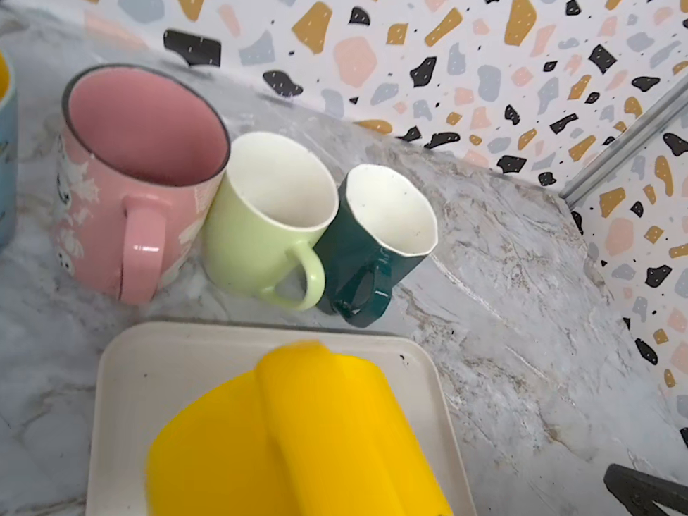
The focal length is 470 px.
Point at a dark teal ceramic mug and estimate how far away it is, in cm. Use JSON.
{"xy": [378, 240], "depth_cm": 33.7}
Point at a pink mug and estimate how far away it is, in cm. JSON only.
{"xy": [144, 144], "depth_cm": 31.8}
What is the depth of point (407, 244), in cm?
39.3
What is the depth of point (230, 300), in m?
0.38
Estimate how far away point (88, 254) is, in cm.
29.4
